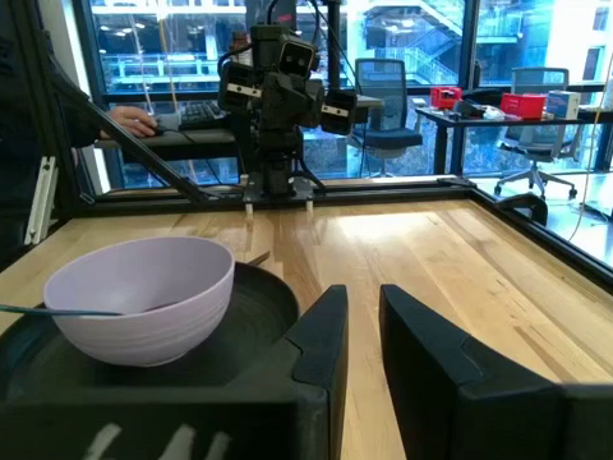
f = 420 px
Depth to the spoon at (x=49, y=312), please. 28.2 centimeters
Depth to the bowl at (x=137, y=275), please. 40.1 centimeters
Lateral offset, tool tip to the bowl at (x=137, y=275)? 19.7 centimeters to the left
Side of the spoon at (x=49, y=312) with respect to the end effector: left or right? left
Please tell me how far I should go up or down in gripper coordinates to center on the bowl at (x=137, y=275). 12.6 centimeters down
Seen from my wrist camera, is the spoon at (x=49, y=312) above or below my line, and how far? 9.6 centimeters down
